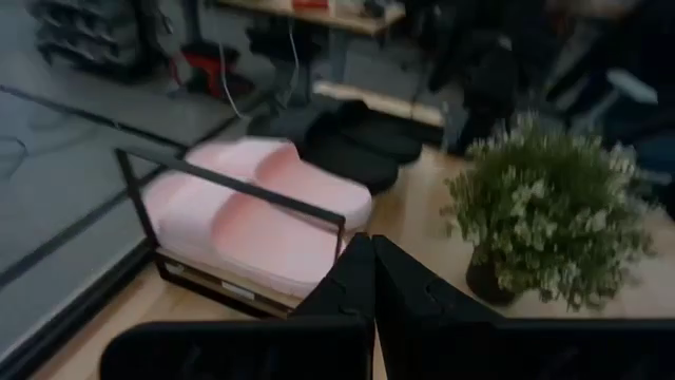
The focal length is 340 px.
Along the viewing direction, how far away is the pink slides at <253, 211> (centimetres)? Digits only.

39.4

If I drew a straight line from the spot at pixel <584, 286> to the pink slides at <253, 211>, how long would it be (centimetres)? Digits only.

33.4

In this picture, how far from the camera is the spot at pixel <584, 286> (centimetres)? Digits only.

29.3

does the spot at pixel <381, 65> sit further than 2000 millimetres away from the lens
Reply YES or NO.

YES.

